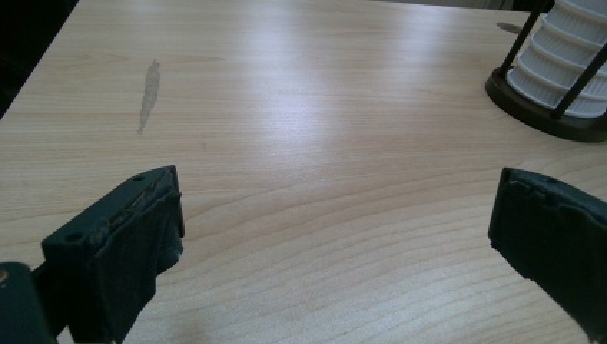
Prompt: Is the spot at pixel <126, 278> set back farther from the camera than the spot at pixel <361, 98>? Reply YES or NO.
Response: NO

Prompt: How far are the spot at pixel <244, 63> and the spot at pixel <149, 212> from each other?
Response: 8.3 inches

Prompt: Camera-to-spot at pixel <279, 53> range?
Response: 11.0 inches

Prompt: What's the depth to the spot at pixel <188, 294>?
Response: 4.6 inches

